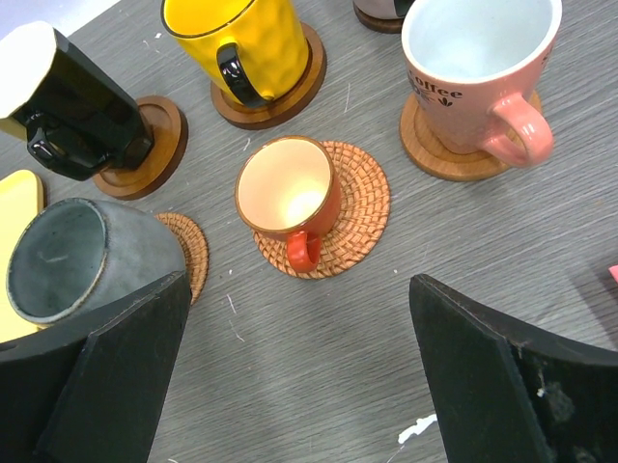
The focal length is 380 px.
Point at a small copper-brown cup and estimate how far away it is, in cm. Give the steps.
Location: (288, 188)
Edge pixels: (253, 155), (330, 229)
Apparent size = √((330 - 253)² + (229 - 155)²) = 107 px
Physical size ≈ 6.8 cm
Distance = focal length × physical size / apparent size = 380 × 6.8 / 107 = 24.1 cm
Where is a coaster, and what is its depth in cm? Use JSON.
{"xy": [354, 235], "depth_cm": 25.9}
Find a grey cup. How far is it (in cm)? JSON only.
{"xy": [87, 253], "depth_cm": 26.3}
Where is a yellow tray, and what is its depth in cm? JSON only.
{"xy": [22, 187], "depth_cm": 41.6}
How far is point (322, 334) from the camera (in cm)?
25.1
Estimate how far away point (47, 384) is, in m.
0.07
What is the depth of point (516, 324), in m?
0.09
